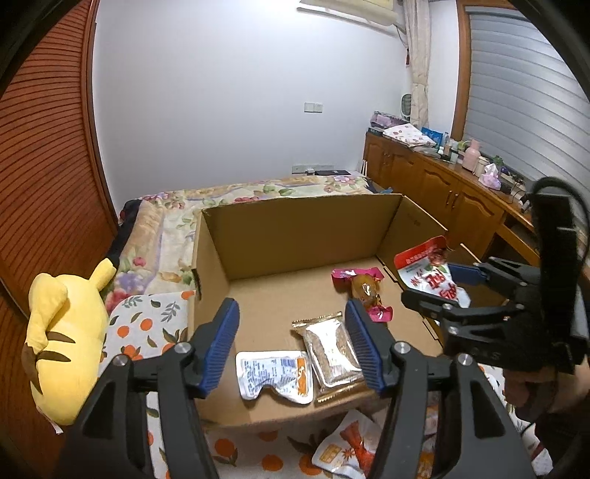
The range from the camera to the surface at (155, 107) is 53 in.
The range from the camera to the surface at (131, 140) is 56 in.
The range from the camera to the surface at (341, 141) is 80 in.
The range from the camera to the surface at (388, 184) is 75 in.
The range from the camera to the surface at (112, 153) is 55 in.
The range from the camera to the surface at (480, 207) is 40 in.
